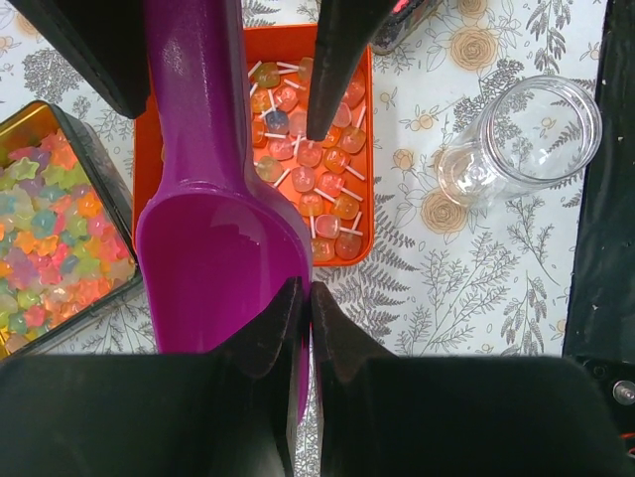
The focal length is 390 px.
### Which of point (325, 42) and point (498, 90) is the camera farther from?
point (498, 90)

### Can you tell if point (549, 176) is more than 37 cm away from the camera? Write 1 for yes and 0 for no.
0

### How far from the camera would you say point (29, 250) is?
34.7 cm

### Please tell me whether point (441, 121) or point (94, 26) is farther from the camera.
point (441, 121)

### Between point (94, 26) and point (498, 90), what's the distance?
34.2 cm

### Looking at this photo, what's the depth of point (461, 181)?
33.0 cm

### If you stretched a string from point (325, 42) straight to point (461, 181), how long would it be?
28.8 cm

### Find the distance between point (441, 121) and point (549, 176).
11.8 cm

